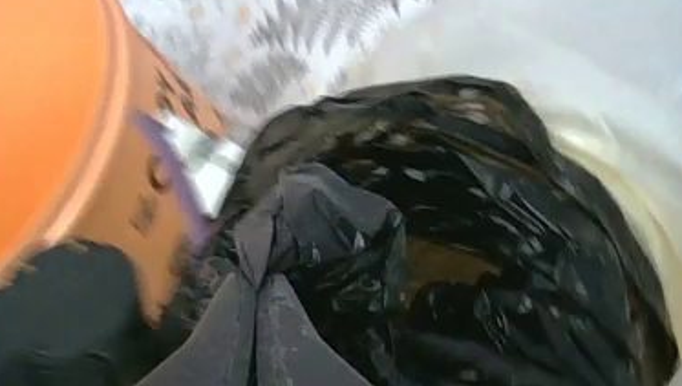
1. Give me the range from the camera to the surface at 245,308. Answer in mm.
118
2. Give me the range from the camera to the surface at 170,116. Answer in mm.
435
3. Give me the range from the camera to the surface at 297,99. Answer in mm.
651
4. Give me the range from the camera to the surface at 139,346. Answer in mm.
291
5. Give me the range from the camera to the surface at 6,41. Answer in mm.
512
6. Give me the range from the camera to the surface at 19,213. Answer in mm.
571
